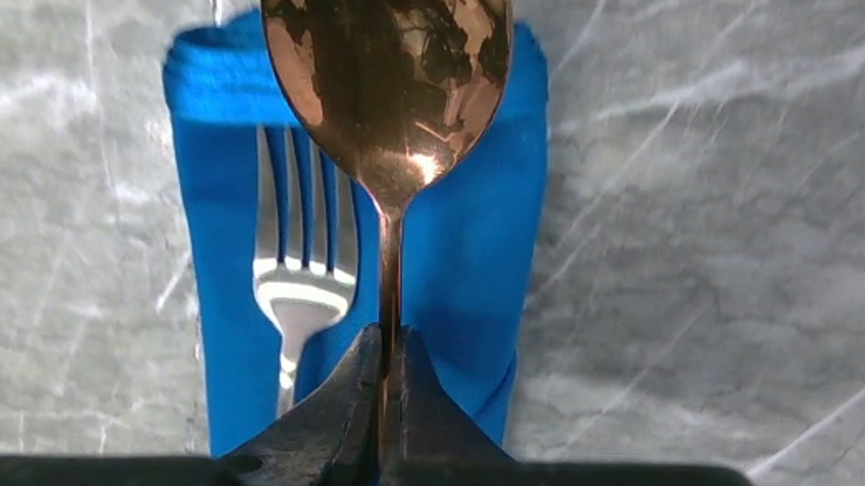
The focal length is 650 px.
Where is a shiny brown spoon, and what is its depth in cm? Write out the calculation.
Pixel: (386, 22)
Opposite edges: (310, 133), (509, 48)
Size in pixels = sqrt((509 - 310)^2 + (133 - 48)^2) = 216 px
Actual size: about 3.7 cm
Distance = focal length * actual size / size in pixels = 650 * 3.7 / 216 = 11.1 cm
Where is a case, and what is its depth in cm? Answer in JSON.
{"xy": [492, 253], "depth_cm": 14.5}
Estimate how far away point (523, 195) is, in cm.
13.9
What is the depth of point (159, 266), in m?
0.190
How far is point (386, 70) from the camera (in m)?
0.111
